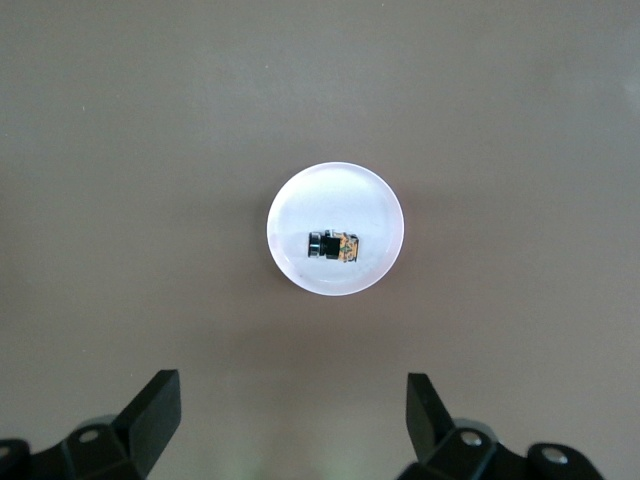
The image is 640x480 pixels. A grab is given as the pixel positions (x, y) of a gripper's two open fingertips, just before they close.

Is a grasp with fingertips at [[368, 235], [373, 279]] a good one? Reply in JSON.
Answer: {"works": false, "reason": "slips"}

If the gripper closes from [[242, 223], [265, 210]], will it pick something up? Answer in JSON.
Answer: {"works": false, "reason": "misses"}

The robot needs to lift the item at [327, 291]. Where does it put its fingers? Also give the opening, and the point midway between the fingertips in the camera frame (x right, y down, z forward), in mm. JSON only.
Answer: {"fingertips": [[337, 225], [342, 264]], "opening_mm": 57, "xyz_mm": [24, 5, 539]}

